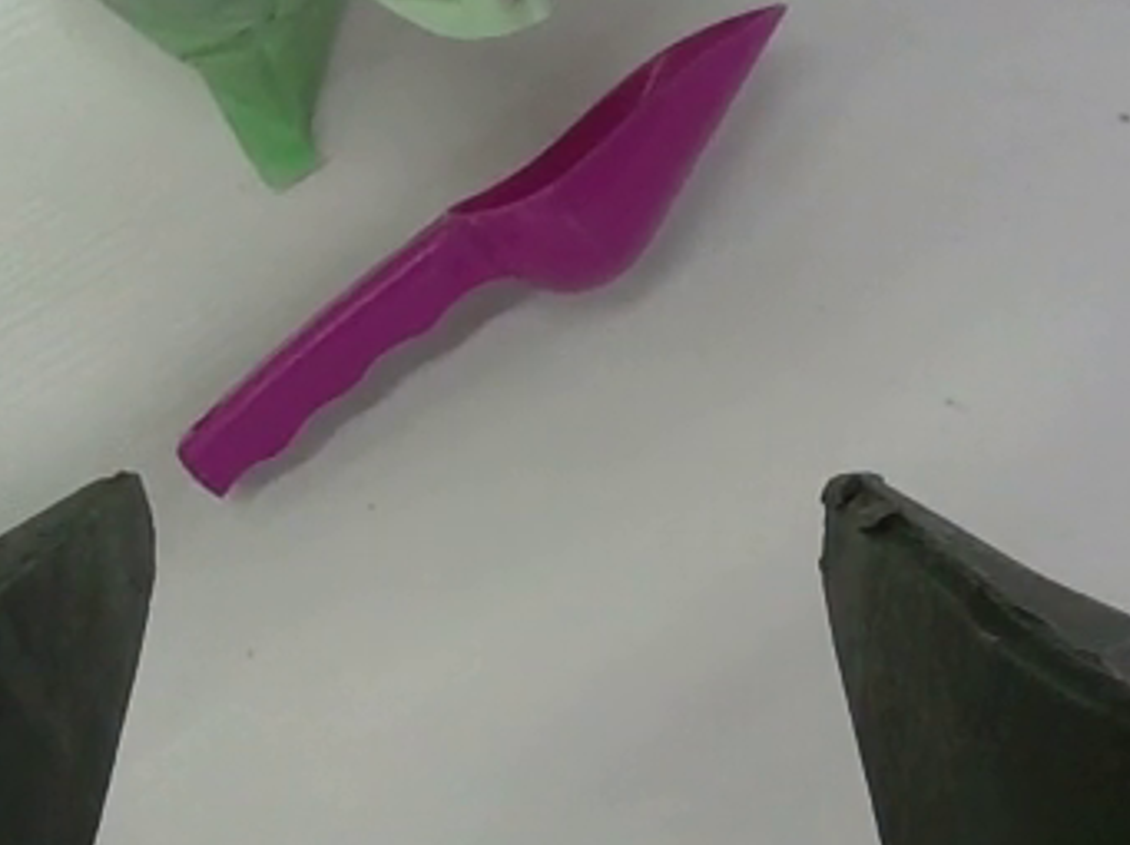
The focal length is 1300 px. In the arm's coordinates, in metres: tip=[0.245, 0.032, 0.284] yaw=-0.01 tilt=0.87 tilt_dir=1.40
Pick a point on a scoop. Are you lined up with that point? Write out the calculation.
Scoop: at (561, 223)
Going straight down, the gripper lands at: (336, 383)
Offset right in the picture ≈ 0.063 m
Offset up in the picture ≈ 0.048 m
Picture right, in the arm's axes = (cos(yaw), sin(yaw)) = (cos(-0.01), sin(-0.01)) = (1.000, -0.010)
Picture up, in the arm's axes = (-sin(yaw), cos(yaw)) = (0.010, 1.000)
Move = offset right · picture right + offset up · picture up = 0.063 · (1.000, -0.010) + 0.048 · (0.010, 1.000) = (0.063, 0.047) m
Target = tip + move = (0.245, 0.032) + (0.063, 0.047) = (0.308, 0.079) m
Length of the move = √(0.063² + 0.047²) = 0.079 m
Lined up (within 0.02 m)? 0.079 ≥ 0.02, so no
